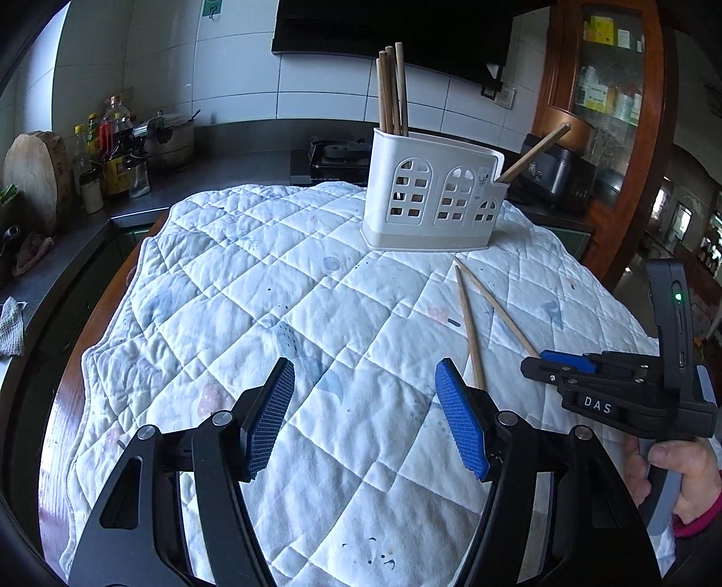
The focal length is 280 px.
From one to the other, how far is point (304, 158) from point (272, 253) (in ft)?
1.96

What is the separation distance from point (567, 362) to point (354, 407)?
0.19 m

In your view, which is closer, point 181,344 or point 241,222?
point 181,344

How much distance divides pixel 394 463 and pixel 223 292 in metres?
0.22

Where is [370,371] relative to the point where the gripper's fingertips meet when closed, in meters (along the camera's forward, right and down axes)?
(0.073, 0.005, 0.025)

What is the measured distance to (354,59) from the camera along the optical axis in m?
0.75

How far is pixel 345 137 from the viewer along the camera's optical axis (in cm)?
92.4

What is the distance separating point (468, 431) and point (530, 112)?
1.51m

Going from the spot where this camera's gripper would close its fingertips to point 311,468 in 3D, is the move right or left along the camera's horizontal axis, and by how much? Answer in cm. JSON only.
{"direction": "left", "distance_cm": 3.1}

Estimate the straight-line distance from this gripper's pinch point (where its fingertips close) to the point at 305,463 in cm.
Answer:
7.8

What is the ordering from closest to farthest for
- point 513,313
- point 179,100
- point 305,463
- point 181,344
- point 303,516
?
point 303,516
point 305,463
point 181,344
point 513,313
point 179,100

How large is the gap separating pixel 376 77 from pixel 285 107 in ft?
1.15

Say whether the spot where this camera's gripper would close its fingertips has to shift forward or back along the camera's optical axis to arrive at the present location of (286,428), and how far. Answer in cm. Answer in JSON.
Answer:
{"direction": "forward", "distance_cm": 2.9}

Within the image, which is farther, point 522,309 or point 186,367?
point 522,309

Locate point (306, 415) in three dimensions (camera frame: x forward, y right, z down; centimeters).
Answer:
(17.0, -3.8, 8.2)

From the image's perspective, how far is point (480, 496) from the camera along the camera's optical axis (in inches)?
5.13

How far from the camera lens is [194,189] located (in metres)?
0.54

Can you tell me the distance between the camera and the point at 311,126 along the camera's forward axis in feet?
2.85

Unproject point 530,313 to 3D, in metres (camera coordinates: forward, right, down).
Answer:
(0.286, 0.195, 0.025)

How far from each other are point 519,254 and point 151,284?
1.691 ft

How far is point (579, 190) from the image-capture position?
2.472 feet

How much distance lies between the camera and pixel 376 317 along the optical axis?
25.0 cm

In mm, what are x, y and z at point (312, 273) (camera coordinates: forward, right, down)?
(291, -55, -19)

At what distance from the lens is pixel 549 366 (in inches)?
7.16

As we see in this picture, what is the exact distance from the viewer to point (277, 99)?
78.7 centimetres

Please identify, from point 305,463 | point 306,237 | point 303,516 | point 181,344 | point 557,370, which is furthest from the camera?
point 306,237

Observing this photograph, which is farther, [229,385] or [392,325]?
[392,325]
